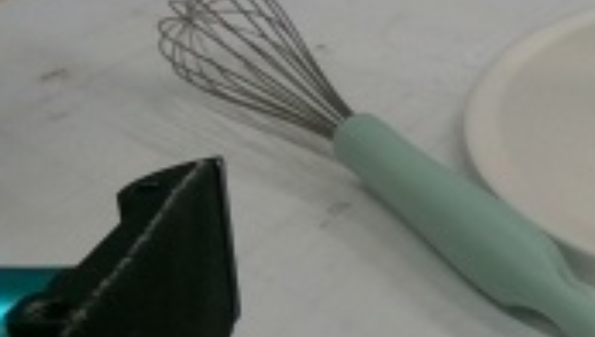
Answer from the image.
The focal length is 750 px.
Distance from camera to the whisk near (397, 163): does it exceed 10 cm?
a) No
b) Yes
b
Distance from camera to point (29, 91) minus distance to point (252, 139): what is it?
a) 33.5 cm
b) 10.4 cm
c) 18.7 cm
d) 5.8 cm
b
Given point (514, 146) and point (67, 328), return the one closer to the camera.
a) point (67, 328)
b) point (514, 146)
a
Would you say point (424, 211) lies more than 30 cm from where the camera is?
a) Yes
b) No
b
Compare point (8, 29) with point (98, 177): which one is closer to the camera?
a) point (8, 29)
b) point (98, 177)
b
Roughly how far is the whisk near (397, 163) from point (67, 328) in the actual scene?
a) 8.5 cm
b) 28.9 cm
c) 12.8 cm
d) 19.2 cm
d
